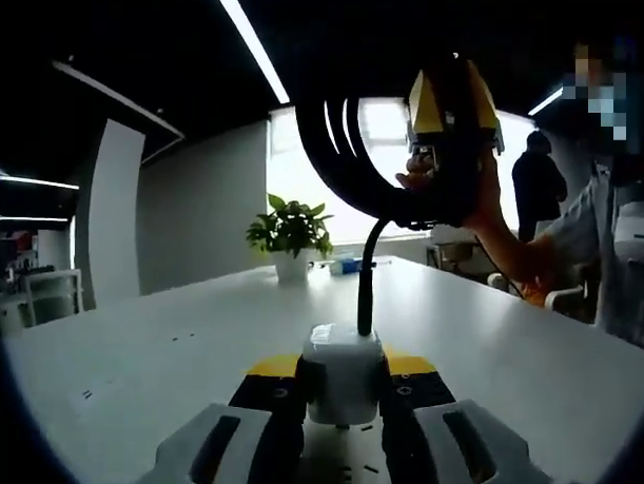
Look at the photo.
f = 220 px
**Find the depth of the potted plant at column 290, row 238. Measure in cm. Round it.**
~88 centimetres

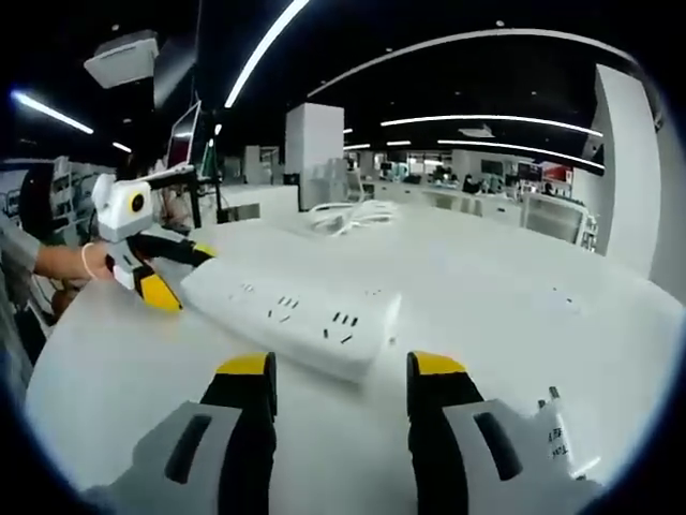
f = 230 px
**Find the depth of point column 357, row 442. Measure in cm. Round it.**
~9 centimetres

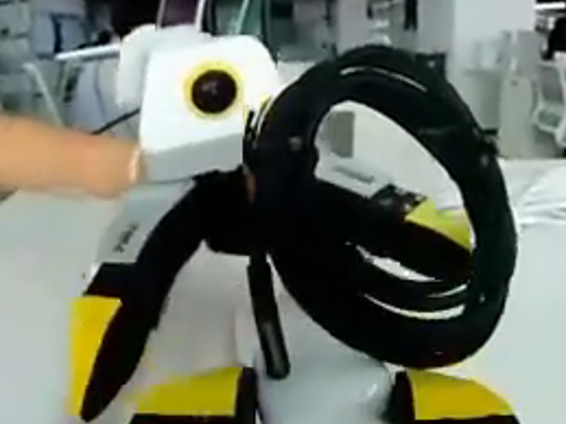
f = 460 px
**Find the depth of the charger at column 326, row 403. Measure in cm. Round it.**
~11 centimetres

